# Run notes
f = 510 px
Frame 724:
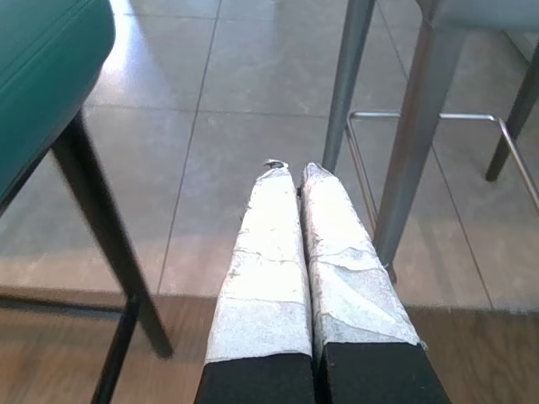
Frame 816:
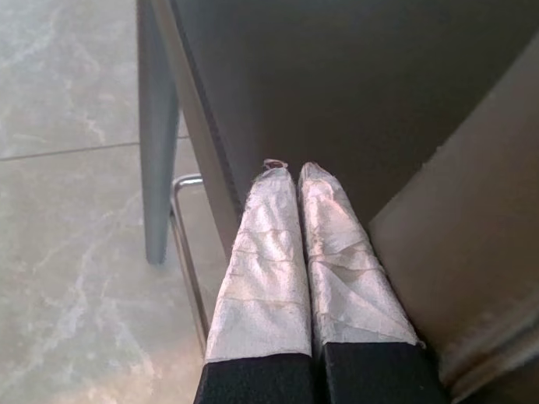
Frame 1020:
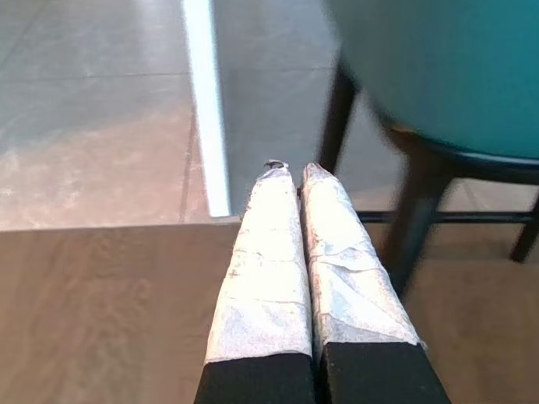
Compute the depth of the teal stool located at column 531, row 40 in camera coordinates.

about 24.9 cm

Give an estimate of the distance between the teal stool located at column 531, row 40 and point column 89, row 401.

about 76.6 cm

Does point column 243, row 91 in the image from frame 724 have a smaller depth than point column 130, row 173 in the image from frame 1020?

no

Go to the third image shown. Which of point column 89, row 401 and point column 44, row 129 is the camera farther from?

point column 44, row 129

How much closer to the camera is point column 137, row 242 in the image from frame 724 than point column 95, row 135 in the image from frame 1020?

26.7 cm

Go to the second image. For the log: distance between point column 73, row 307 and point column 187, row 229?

about 22.8 cm

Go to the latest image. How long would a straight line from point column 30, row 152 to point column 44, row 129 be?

about 10.0 cm

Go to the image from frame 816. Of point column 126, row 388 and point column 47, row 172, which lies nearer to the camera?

point column 126, row 388

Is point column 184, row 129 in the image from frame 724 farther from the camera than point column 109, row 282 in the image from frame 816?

yes

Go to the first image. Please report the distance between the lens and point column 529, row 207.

about 113.1 cm

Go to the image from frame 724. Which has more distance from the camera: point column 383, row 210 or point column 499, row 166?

point column 499, row 166

